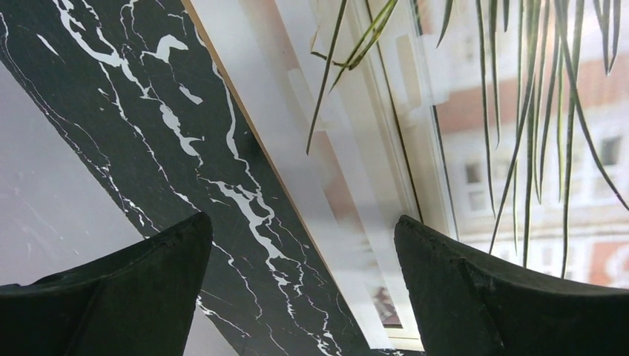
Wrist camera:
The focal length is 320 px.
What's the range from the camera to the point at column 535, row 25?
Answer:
9.1 cm, roughly.
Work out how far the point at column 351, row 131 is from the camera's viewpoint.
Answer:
12.6 cm.
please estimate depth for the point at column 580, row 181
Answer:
11.5 cm.
